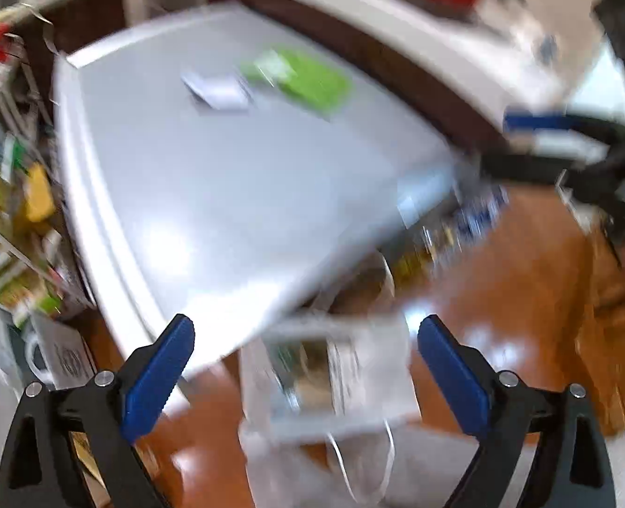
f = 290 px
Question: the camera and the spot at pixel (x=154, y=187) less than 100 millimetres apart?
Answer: No

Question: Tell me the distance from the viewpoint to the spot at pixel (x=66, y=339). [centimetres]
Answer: 54 centimetres

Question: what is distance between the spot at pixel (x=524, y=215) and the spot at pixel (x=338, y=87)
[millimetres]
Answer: 1672 millimetres

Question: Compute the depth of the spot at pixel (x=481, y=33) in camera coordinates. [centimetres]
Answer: 31 centimetres

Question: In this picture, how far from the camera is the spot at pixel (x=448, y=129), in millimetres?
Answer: 293 millimetres

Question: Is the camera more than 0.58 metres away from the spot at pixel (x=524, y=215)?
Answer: Yes

